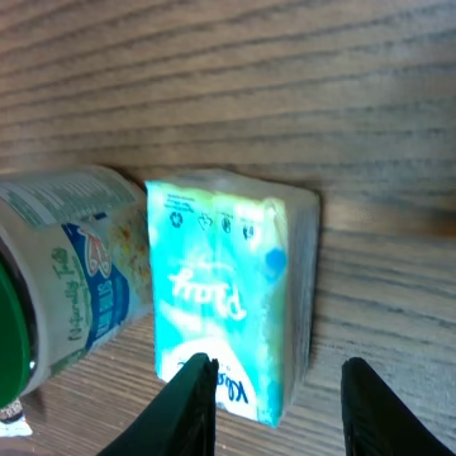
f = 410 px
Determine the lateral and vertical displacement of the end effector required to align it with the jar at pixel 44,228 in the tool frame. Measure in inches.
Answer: 2.7 inches left and 0.9 inches up
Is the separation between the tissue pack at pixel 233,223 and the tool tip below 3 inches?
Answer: yes
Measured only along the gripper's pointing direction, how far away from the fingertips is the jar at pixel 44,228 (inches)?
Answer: 1.2 inches
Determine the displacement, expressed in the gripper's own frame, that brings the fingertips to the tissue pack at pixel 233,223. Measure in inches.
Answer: 0.6 inches left, 1.1 inches up and 1.1 inches forward
